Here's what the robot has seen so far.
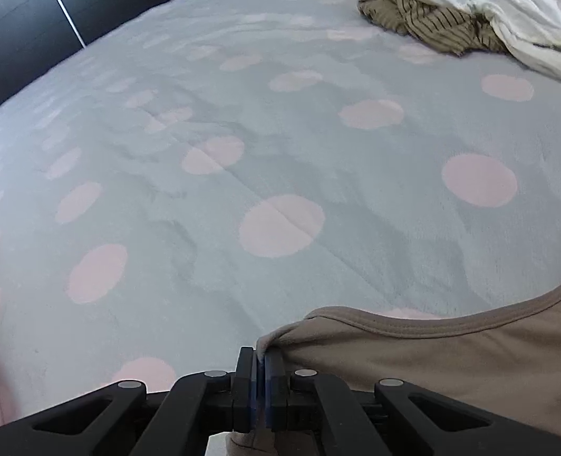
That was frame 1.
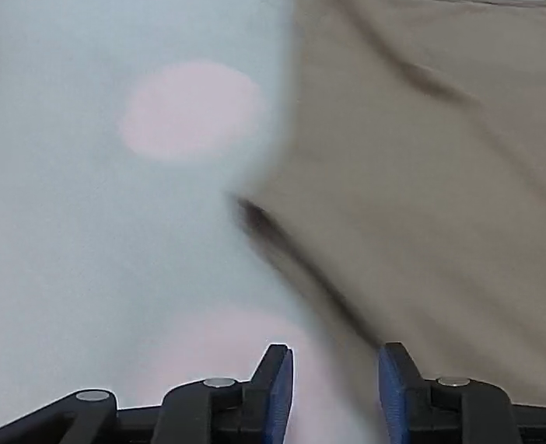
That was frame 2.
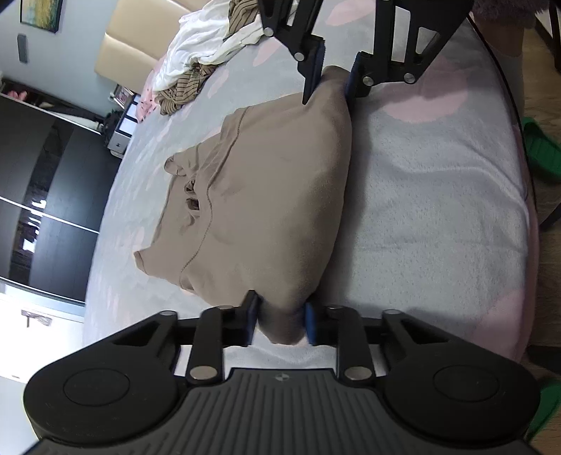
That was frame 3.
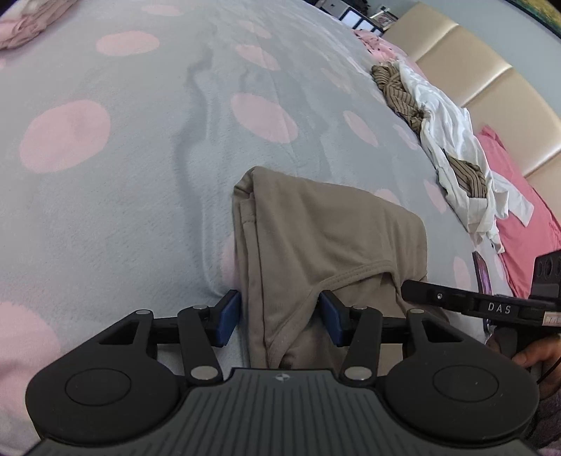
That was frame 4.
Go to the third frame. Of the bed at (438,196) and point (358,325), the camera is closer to point (358,325).
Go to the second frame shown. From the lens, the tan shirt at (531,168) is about 267 millimeters away.
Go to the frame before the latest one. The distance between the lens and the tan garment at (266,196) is 169 millimeters.
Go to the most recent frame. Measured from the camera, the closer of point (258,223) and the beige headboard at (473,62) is point (258,223).
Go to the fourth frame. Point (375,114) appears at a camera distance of 439 millimeters.
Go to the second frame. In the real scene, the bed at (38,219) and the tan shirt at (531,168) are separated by 233 millimeters, point to point.
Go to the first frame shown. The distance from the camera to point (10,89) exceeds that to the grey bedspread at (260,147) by 1400 millimeters.
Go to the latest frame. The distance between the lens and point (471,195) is 432 millimeters.
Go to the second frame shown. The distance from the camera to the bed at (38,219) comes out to 242 millimeters.
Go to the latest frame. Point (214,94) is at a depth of 217 millimeters.
